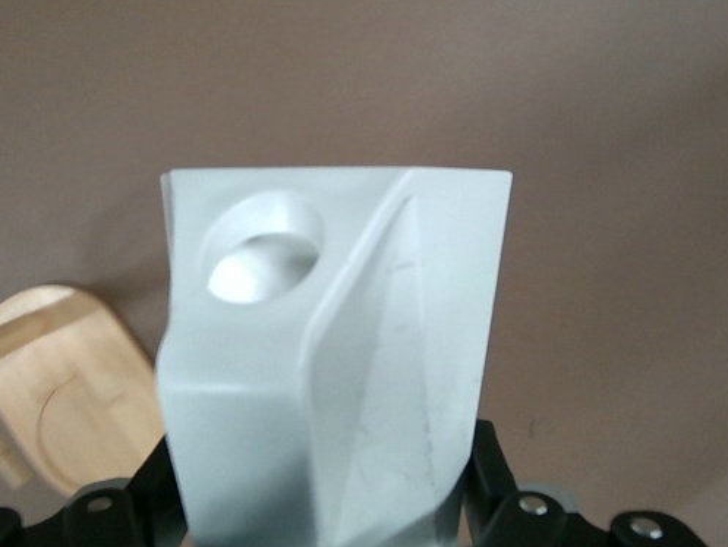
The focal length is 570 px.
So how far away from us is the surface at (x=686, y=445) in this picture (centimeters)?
Roughly 61.9 cm.
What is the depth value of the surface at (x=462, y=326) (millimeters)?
Roughly 134 mm.
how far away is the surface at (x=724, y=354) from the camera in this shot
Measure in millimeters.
Roughly 609 mm.
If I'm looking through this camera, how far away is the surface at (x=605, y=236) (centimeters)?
Roughly 57.6 cm.
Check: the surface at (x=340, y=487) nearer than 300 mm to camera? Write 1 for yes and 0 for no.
1
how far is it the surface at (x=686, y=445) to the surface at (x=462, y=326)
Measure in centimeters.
Roughly 61.1 cm.
